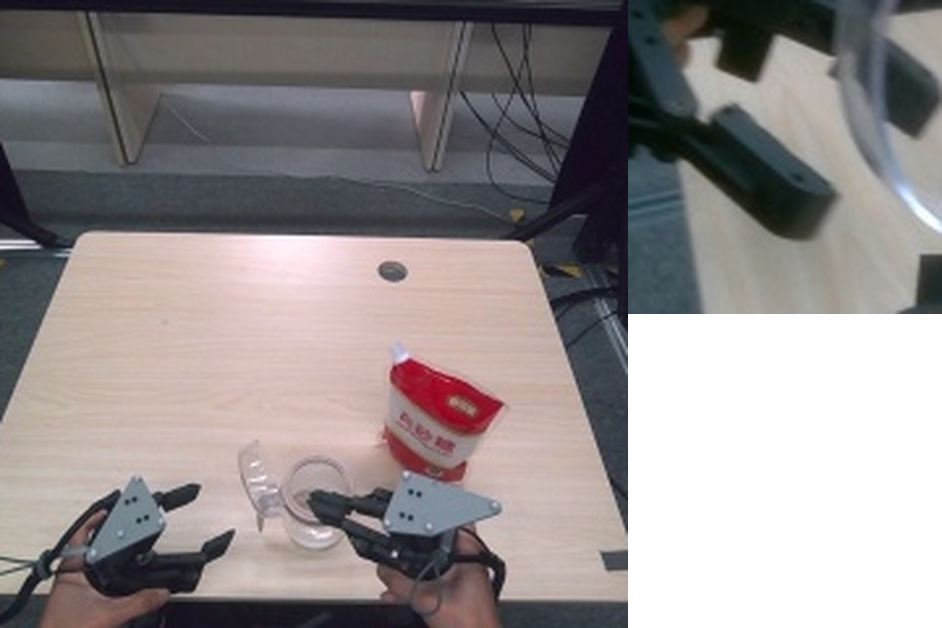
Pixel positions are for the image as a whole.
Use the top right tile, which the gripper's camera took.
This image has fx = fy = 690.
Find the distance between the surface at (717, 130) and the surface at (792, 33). 0.068 m
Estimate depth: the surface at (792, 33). 0.248 m
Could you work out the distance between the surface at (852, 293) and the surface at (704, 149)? 0.119 m
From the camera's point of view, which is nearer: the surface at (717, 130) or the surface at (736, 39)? the surface at (717, 130)
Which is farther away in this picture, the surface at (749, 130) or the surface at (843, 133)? the surface at (843, 133)
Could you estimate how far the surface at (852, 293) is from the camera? 0.288 m
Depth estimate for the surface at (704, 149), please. 0.197 m
